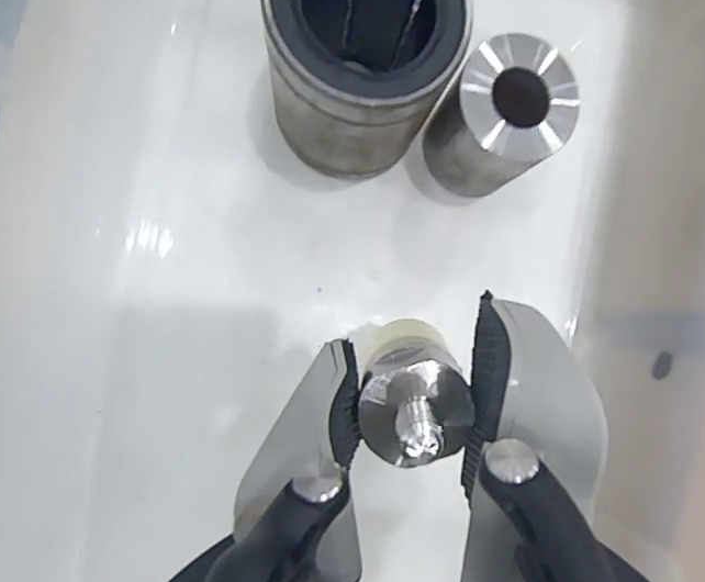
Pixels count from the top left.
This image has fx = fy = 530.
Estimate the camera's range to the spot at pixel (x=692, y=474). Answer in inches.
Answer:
5.2 inches.
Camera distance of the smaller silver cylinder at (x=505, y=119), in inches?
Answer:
6.3 inches.
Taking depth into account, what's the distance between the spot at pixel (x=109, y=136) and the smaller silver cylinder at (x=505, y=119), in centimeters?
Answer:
13.4 centimeters.
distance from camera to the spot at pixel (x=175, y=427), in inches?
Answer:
7.7 inches.
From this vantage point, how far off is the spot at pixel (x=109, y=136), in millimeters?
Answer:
197 millimeters.
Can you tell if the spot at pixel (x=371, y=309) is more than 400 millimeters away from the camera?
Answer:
No.
